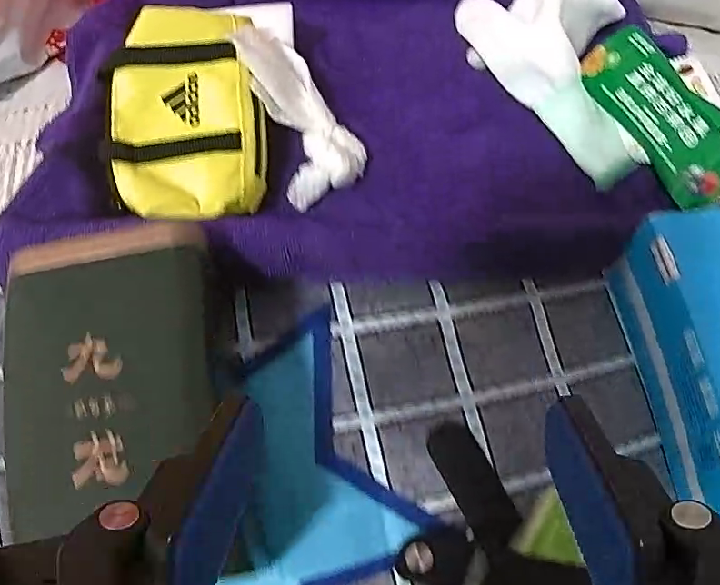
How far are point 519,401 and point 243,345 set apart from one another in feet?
0.389

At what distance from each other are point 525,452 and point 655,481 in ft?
0.462

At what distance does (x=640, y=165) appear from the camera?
0.274m

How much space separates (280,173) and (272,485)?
0.463ft

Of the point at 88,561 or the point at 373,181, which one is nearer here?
the point at 88,561

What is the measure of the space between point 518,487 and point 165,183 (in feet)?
0.635

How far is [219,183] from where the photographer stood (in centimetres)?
22.9

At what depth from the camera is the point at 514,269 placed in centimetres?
24.0

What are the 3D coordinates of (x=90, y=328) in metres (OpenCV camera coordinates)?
(-0.088, 0.013, 0.168)

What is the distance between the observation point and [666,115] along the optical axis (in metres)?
0.260

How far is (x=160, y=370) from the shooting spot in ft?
0.539

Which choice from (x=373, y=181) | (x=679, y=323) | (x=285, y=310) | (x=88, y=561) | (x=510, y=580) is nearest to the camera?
(x=88, y=561)

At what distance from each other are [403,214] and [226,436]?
0.172 metres

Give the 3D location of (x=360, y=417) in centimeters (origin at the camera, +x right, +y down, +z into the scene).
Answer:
(0.0, 5.0, 22.0)

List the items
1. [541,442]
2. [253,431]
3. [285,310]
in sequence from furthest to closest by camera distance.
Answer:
[285,310] > [541,442] > [253,431]

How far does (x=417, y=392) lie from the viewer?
0.741 ft

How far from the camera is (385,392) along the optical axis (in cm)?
22.5

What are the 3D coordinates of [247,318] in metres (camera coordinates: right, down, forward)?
(-0.048, 0.011, 0.237)

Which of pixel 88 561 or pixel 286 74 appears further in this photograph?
pixel 286 74

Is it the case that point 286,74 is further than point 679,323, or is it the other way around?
point 286,74

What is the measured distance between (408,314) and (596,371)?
0.089 m

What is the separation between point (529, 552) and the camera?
17.8 cm

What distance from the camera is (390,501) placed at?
20.6 centimetres
